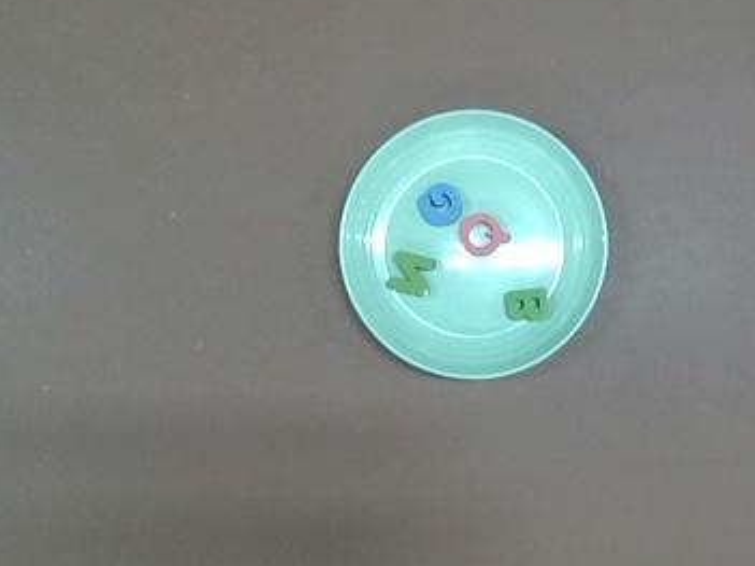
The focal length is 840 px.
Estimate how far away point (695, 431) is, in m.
0.641
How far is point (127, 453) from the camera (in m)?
0.642
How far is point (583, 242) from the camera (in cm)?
62.4
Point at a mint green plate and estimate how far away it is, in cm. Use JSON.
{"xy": [487, 302], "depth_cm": 63.3}
